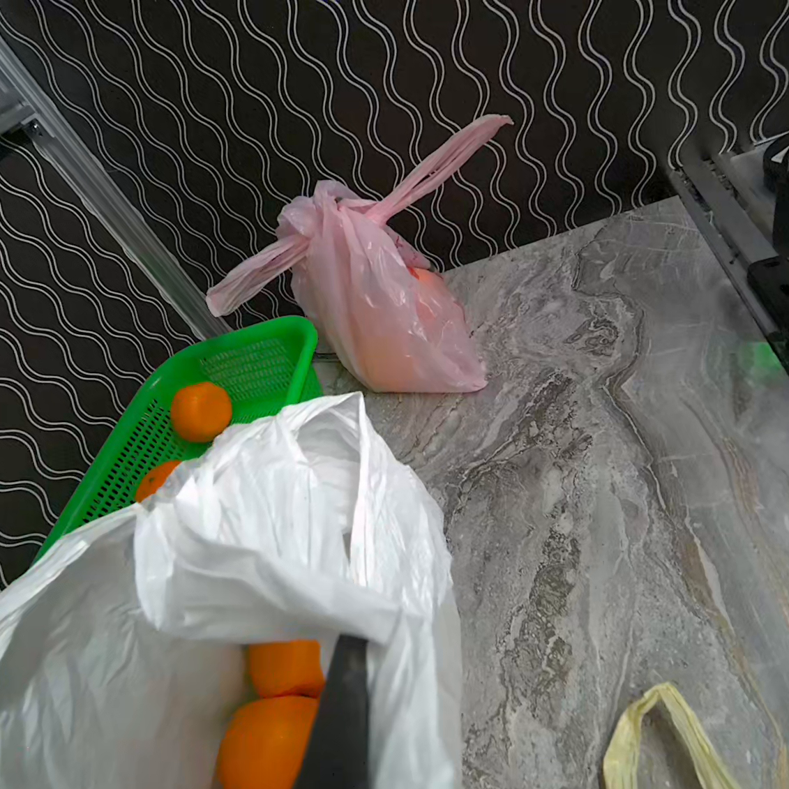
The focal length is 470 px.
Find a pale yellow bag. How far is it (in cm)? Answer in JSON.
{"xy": [691, 730], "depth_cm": 25.9}
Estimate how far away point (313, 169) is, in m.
0.640
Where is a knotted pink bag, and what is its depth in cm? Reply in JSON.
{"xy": [380, 306], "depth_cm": 45.2}
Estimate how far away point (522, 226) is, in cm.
65.7
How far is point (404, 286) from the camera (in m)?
0.446
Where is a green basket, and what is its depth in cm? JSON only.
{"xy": [259, 358], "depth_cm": 59.6}
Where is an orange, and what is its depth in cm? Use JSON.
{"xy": [203, 408], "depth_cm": 59.4}
